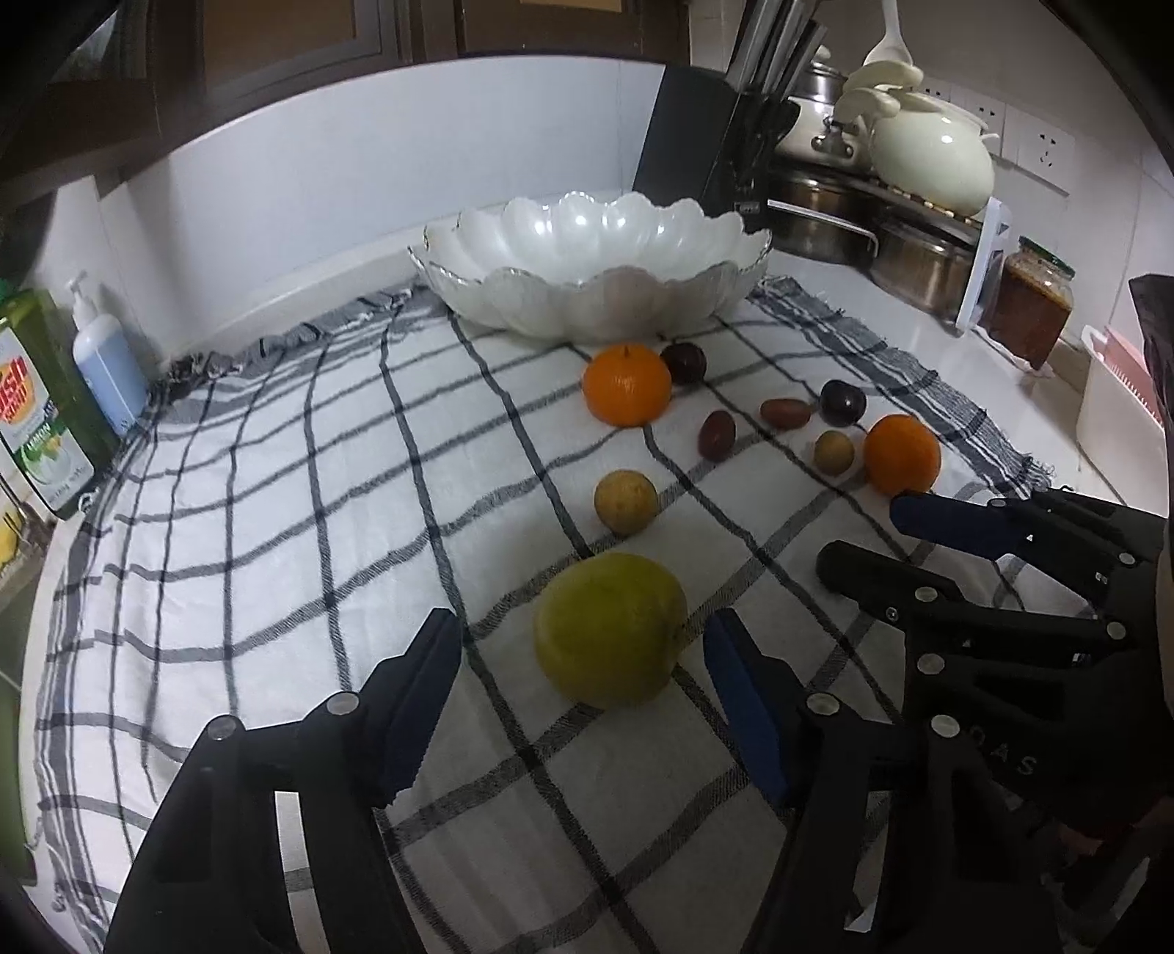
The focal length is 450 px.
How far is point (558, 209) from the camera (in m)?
0.403
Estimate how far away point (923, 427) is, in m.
0.183
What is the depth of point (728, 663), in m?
0.094
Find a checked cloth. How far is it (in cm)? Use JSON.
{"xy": [389, 461], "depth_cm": 22.7}
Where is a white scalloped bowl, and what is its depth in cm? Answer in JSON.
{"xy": [596, 279], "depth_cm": 21.9}
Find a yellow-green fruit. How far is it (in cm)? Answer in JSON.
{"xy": [609, 621], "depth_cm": 11.7}
